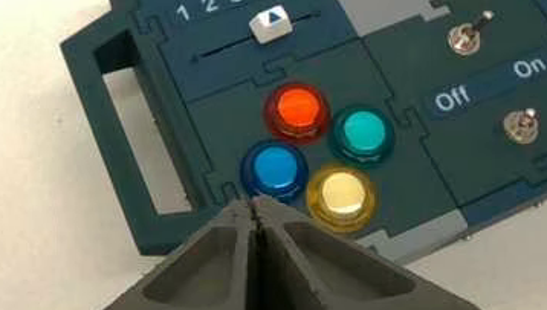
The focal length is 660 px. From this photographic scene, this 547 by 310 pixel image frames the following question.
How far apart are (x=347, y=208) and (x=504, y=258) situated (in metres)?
0.145

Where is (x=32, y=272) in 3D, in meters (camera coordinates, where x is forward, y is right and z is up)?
(0.377, -0.140, -0.068)

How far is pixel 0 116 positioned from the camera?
407 millimetres

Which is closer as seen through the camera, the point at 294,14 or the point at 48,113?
the point at 294,14

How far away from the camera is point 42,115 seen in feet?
1.344

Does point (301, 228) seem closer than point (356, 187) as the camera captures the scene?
Yes

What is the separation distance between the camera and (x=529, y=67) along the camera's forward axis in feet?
1.161

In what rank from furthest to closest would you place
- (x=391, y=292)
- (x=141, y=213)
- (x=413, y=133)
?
(x=413, y=133), (x=141, y=213), (x=391, y=292)

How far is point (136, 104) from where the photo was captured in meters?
0.393

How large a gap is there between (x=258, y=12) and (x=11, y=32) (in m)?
0.185

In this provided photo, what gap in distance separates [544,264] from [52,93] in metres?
0.318

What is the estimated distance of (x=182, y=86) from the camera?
0.331 meters

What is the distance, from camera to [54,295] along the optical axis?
0.375 meters

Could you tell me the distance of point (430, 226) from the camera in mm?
320

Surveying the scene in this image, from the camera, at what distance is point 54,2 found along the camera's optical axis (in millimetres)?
437

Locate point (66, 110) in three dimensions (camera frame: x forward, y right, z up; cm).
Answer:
(41.2, -13.3, 2.8)

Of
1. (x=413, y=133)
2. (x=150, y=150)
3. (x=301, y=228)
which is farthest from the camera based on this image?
(x=150, y=150)

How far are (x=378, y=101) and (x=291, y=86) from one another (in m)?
0.045

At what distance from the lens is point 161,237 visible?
1.005 ft

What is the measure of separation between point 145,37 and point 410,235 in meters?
0.164

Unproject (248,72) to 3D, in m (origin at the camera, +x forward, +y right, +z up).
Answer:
(0.337, -0.014, 0.042)

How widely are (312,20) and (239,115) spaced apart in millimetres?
68

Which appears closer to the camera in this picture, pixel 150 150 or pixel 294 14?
pixel 294 14
